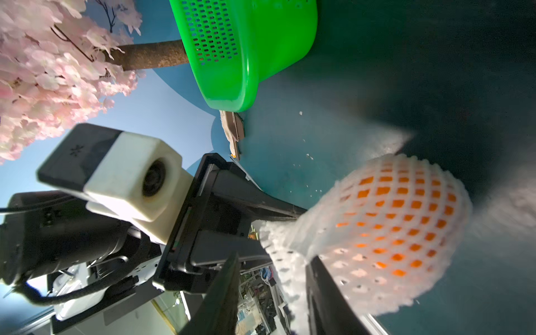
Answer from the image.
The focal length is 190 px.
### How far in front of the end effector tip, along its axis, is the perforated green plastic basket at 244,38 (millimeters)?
98

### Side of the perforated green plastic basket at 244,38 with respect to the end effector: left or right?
left

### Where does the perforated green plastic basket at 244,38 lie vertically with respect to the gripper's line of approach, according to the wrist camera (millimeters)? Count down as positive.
-99

